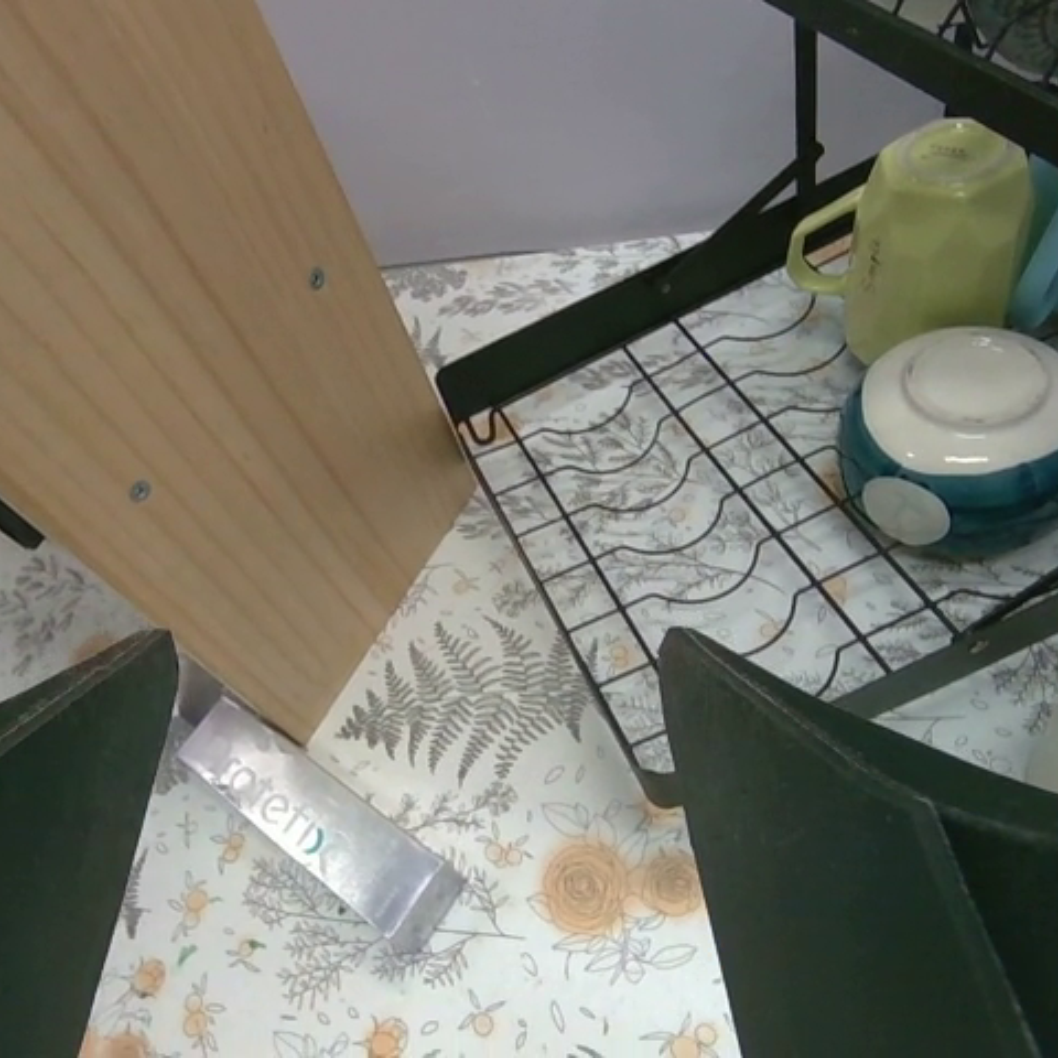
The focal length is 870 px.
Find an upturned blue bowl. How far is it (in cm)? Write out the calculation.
Position in the image: (973, 430)
Endpoints: (969, 327), (969, 554)
Span in the image = 554 - 327 = 227 px
Real span ≈ 10.8 cm
Distance from the camera = focal length * real span / span in the image = 870 * 10.8 / 227 = 41.4 cm
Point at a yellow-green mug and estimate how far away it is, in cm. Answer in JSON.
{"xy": [929, 210], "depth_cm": 40.6}
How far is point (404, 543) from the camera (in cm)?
52.1
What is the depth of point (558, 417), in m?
0.57
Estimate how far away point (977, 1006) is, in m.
0.07
